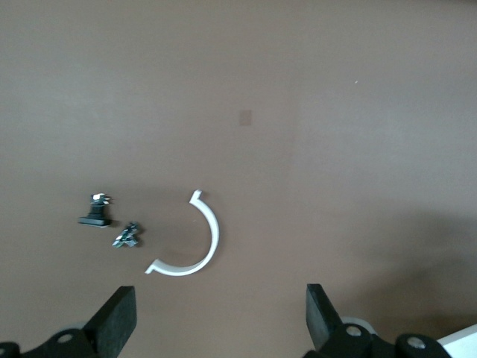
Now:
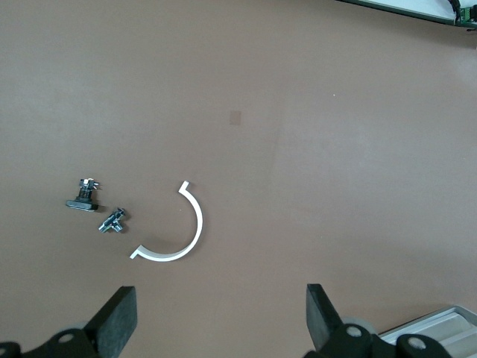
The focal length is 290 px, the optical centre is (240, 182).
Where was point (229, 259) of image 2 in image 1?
[250, 270]
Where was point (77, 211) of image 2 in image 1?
[90, 228]
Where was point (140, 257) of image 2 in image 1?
[156, 272]
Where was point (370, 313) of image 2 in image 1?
[411, 325]
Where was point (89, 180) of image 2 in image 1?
[99, 195]
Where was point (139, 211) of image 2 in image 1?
[151, 224]
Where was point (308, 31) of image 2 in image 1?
[321, 12]
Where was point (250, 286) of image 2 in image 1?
[274, 298]
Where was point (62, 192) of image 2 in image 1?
[74, 208]
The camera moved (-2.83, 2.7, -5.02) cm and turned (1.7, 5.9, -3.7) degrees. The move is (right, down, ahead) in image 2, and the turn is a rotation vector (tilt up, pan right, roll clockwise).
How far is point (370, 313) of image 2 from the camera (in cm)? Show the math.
In image 1: (411, 325)
Lens distortion: small
Without the rotation = (411, 325) rotated by (-1.7, -5.9, 3.7) degrees = (366, 338)
Parallax in y = 338 - 313 = 25 px
Pixels from centre = 338 - 182 = 156 px
Depth = (focal length · move down - pixels from centre · move ahead) / parallax = (290 · 2.7 - 156 · (-5.02)) / 25 = (783 - (-783.12)) / 25 = 1566.12 / 25 = 62.6 cm
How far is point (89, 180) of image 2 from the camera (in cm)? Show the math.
In image 1: (99, 195)
Lens distortion: small
Without the rotation = (99, 195) rotated by (-1.7, -5.9, 3.7) degrees = (59, 194)
Parallax in x = 59 - 89 = -30 px
Pixels from centre = 59 - 240 = -181 px
Depth = (focal length · move right - pixels from centre · move ahead) / parallax = (290 · (-2.83) - (-181) · (-5.02)) / (-30) = (-820.7 - 908.62) / (-30) = -1729.32 / (-30) = 57.6 cm
